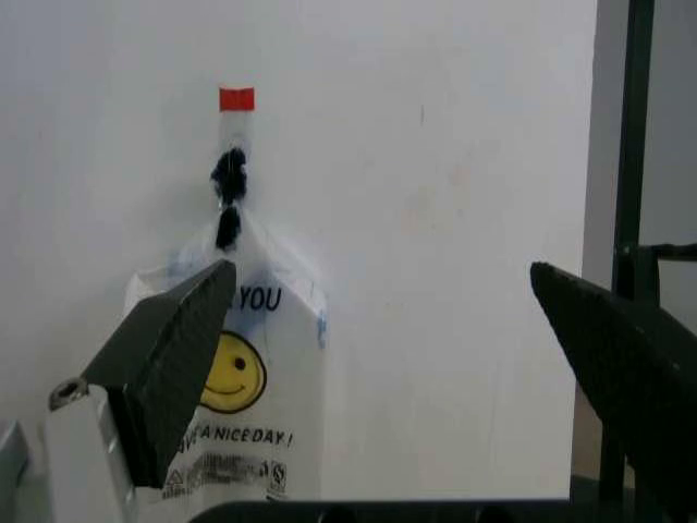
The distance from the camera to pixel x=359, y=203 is 0.51 metres.
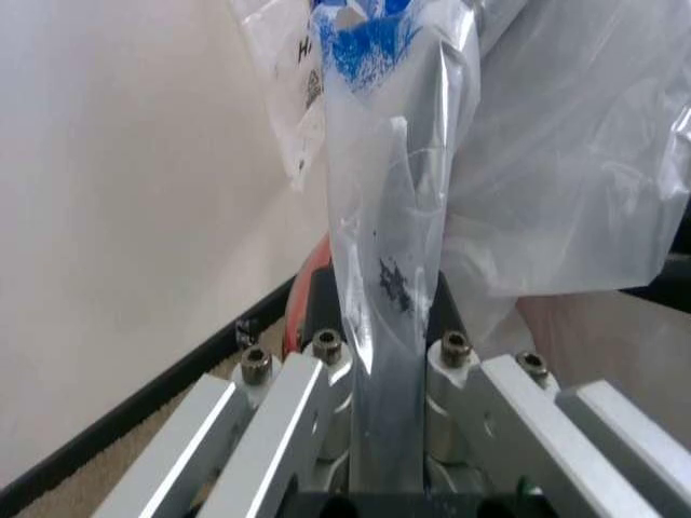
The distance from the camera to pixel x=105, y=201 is 0.40 metres.
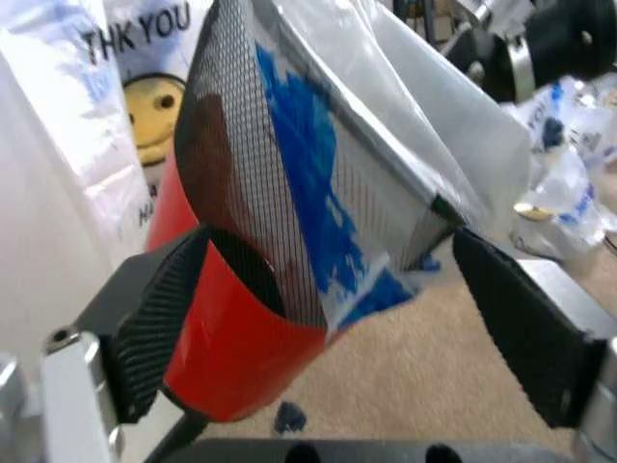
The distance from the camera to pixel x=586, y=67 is 0.24 metres.
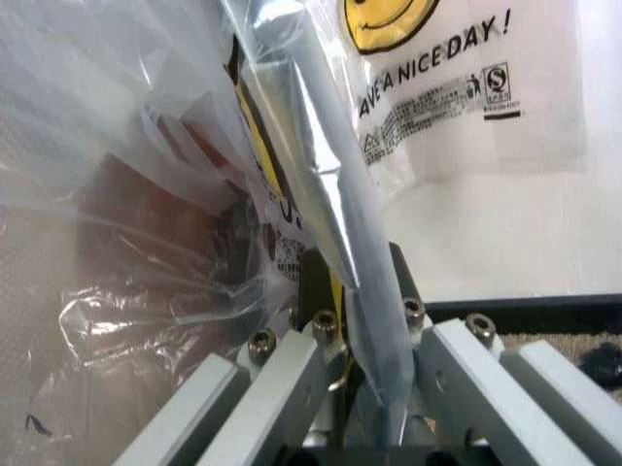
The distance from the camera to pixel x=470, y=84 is 0.33 metres.
